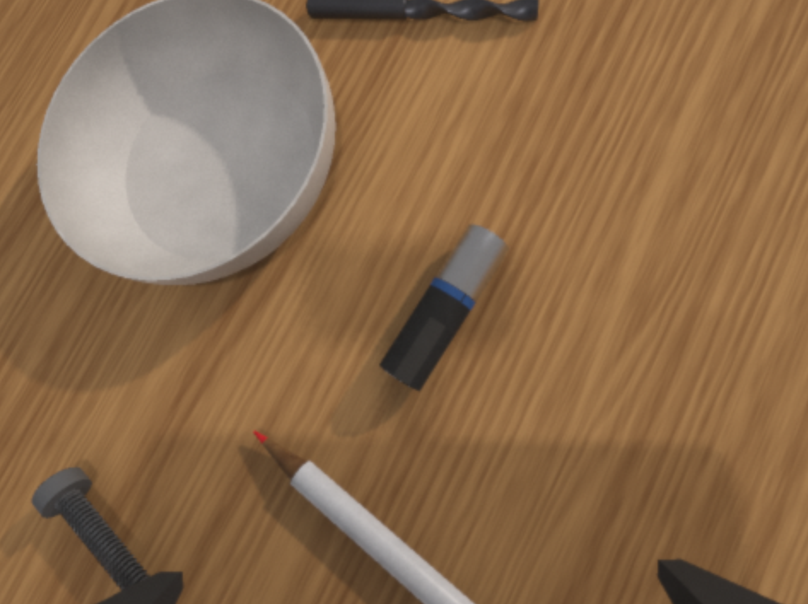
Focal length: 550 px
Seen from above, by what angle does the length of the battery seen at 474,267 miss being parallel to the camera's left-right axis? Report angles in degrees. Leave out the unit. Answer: 57
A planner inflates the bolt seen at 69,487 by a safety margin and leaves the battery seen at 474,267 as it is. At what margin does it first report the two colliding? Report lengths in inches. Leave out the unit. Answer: 4
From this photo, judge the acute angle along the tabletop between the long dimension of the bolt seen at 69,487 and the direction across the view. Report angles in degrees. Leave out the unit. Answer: 41
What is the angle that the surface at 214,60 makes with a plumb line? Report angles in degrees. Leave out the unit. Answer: 49
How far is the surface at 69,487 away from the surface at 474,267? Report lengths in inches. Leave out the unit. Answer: 5
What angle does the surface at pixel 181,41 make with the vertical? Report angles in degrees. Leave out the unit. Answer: 30
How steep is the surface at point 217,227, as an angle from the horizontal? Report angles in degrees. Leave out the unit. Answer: 0
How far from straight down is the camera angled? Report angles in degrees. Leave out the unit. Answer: 16
